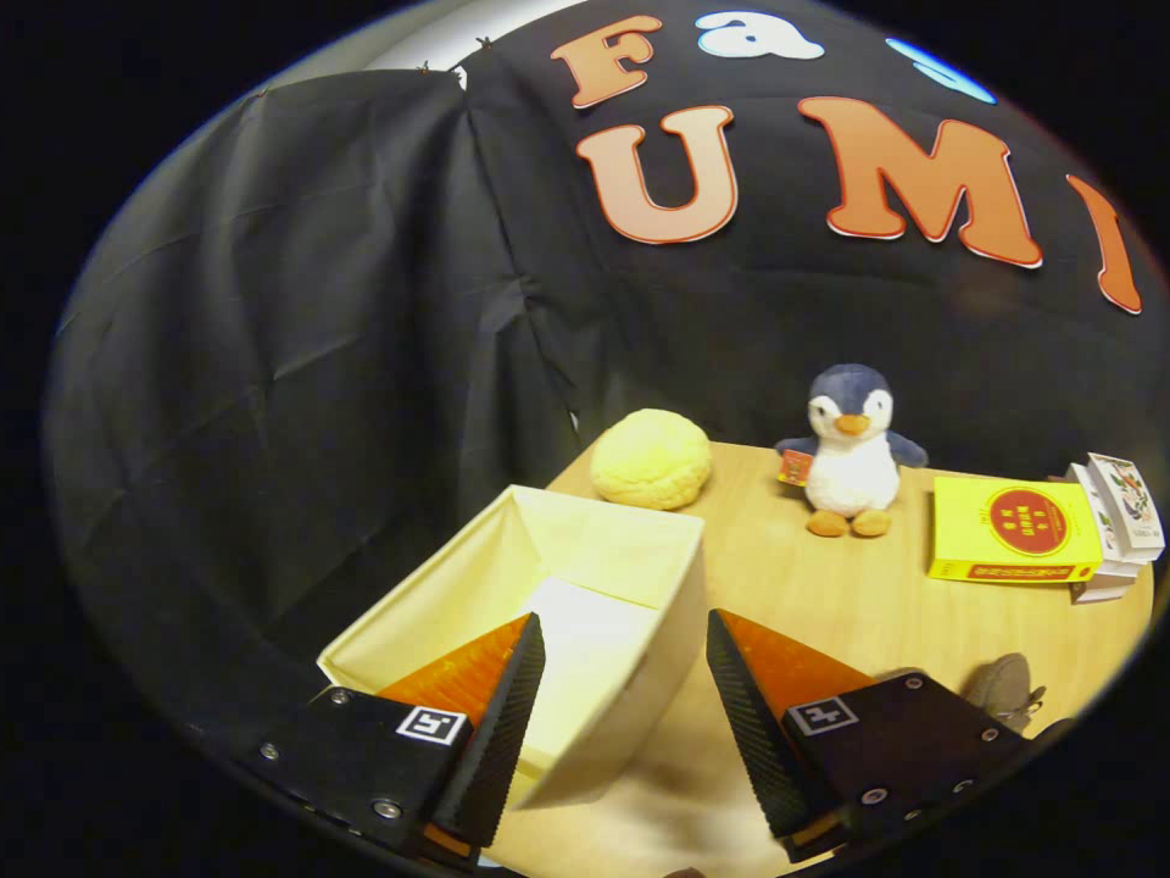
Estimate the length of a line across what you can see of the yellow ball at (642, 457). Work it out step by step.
True size ≈ 15.9 cm
Edges: (591, 450), (711, 467)
Size in the image = √((711 − 591)² + (467 − 450)²) = 121 px
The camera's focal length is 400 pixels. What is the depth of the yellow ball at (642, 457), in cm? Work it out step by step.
Depth = focal length × true size ÷ size in the image = 400 × 15.9 ÷ 121 = 52.6 cm
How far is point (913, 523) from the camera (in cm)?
41.4
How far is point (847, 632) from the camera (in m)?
0.32
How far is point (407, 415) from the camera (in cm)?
69.8
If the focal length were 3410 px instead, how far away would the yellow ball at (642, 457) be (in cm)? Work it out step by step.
Depth = focal length × true size ÷ size in the image = 3410 × 15.9 ÷ 121 = 448.1 cm
